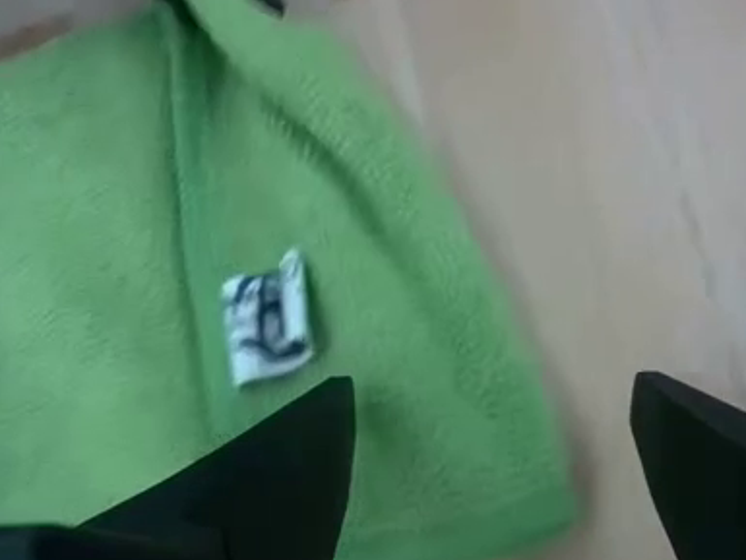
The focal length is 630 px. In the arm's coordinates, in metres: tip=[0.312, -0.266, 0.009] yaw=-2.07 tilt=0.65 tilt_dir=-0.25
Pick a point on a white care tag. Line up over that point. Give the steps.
White care tag: at (268, 318)
Going straight down, the gripper lands at: (497, 411)
Error right in the image ≈ -0.049 m
Error up in the image ≈ 0.020 m
Image right, in the arm's axes = (cos(yaw), sin(yaw)) = (cos(-2.07), sin(-2.07)) = (-0.479, -0.878)
Image up, in the arm's axes = (-sin(yaw), cos(yaw)) = (0.878, -0.479)
Move = error right * image right + error up * image up = -0.049 * (-0.479, -0.878) + 0.020 * (0.878, -0.479) = (0.041, 0.033) m
Goal = tip + move = (0.312, -0.266) + (0.041, 0.033) = (0.353, -0.233) m
Distance to move = sqrt(0.041^2 + 0.033^2) = 0.053 m
Lined up before the move (within 0.02 m)? 0.053 >= 0.02, so no
